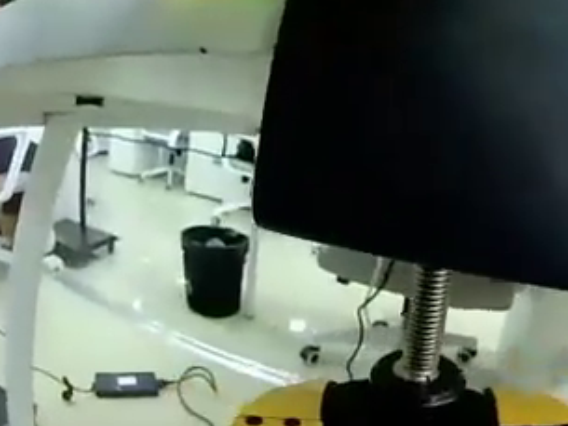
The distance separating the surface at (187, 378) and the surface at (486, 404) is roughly 111.5 cm.
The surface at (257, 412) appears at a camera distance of 8.9 cm.
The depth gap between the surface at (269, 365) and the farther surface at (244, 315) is 32.1 cm.
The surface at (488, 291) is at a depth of 82.4 cm.
